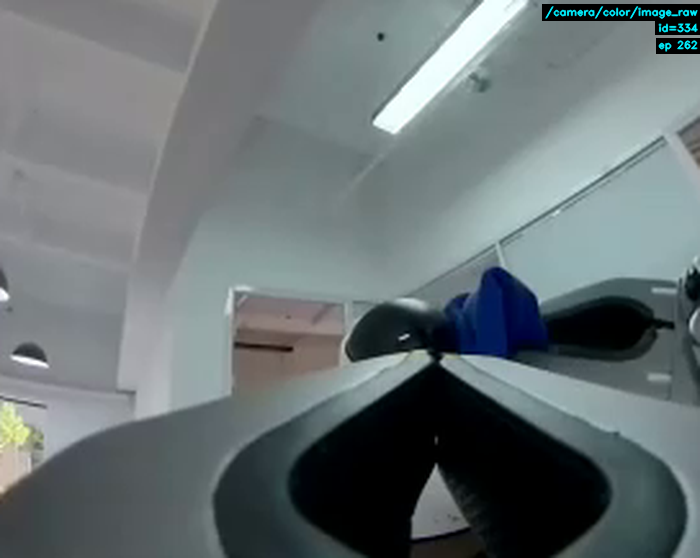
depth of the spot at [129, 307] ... 2.69 metres.
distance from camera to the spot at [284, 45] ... 0.85 metres.
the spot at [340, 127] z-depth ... 3.26 metres.
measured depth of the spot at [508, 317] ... 0.20 metres.
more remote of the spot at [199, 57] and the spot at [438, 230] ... The spot at [438, 230].
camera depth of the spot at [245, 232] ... 3.12 metres.
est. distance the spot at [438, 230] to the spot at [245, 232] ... 1.54 metres.
